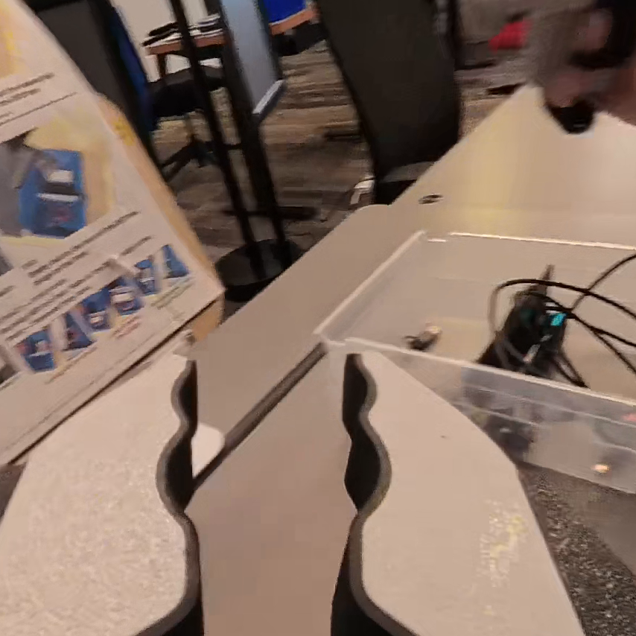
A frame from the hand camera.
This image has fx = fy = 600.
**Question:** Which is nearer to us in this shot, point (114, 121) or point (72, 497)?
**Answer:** Point (72, 497) is nearer the lens.

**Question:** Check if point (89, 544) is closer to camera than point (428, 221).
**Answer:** yes

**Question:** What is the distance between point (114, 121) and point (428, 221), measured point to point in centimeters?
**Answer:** Roughly 56.1 cm in a straight line.

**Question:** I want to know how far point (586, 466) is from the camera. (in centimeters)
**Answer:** The depth is 47.8 cm.

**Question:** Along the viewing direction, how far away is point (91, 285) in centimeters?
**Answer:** Estimated at 48.0 cm.

